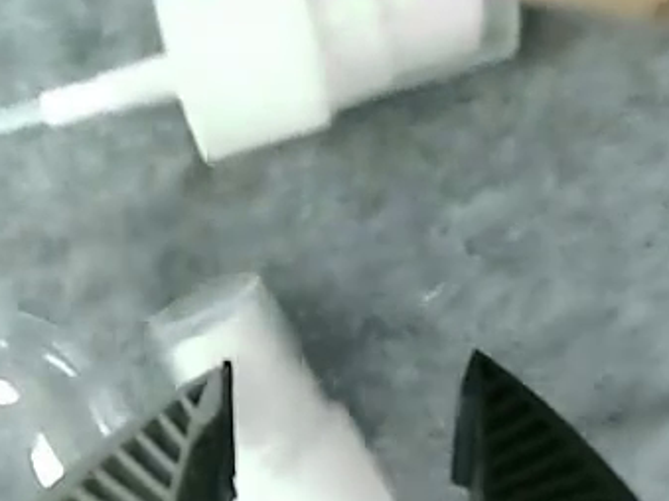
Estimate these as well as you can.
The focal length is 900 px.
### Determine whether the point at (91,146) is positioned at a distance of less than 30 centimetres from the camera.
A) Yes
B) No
A)

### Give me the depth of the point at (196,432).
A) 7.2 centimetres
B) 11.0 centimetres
B)

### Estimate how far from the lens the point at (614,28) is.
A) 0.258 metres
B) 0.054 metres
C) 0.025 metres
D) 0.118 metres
D)

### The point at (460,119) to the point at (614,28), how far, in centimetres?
2.2 centimetres

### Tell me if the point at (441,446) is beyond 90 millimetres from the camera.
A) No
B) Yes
B)

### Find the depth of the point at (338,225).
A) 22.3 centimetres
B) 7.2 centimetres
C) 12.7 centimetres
C)

